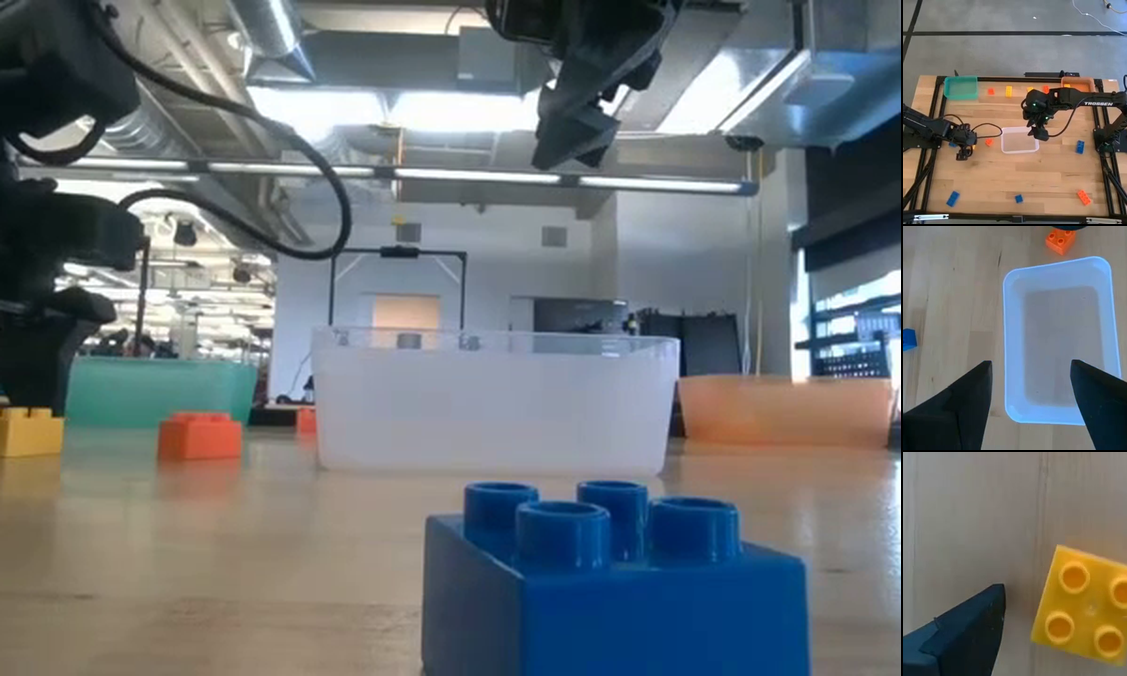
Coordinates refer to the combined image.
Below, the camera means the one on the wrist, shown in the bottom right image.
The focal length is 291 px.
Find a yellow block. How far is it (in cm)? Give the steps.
Location: (1091, 606)
Edges: (1076, 653), (1105, 559)
Size in the image = √((1105 − 1076)² + (653 − 559)²) = 98 px
Real size ≈ 3.1 cm
Depth = focal length × real size / size in the image = 291 × 3.1 / 98 = 9.2 cm
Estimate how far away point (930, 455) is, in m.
0.108
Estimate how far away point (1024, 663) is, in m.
0.111
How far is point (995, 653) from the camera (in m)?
0.096
